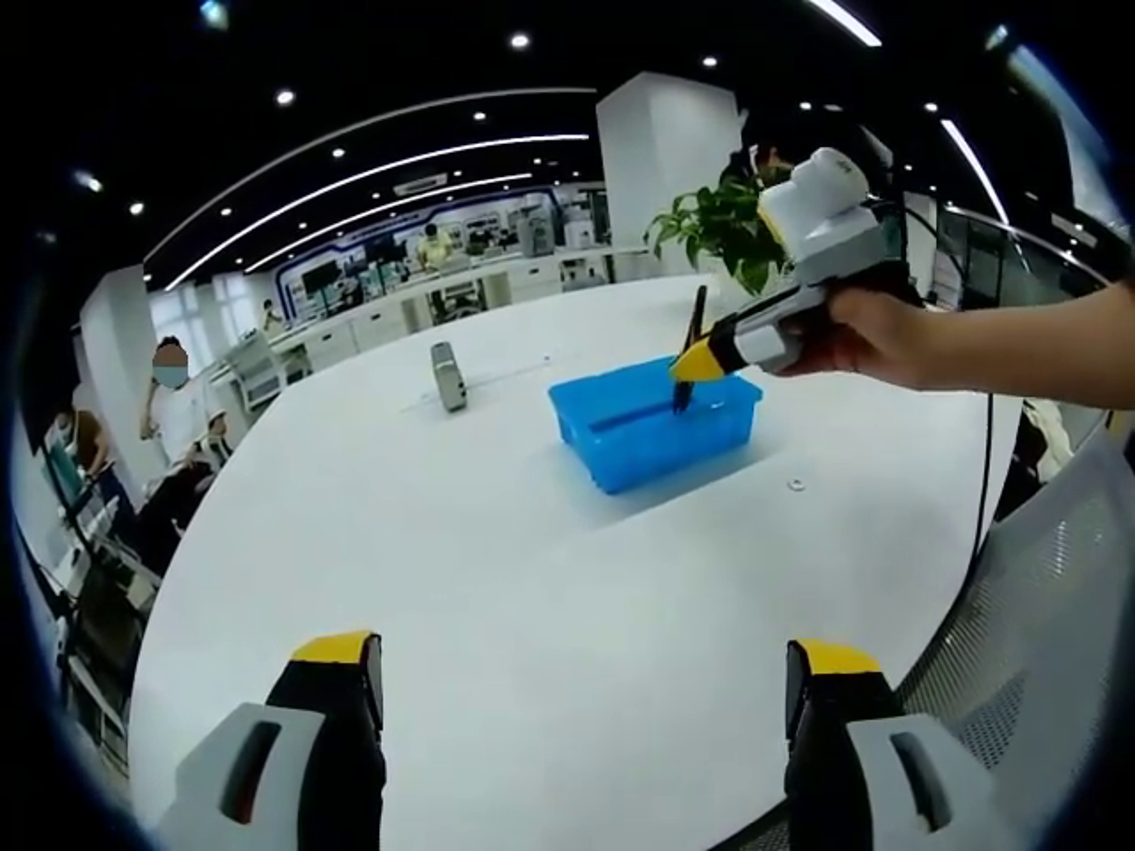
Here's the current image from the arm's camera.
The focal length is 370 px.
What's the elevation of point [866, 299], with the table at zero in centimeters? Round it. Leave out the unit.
16
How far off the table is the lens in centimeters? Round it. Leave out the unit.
20
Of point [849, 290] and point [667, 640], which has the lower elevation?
point [667, 640]
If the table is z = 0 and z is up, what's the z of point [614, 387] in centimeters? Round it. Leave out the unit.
4
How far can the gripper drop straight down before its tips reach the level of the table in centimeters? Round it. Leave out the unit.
8
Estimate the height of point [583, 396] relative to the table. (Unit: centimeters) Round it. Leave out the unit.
4
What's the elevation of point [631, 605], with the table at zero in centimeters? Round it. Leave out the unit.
0
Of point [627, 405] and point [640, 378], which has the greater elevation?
point [640, 378]
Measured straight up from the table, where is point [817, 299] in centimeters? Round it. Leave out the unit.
16
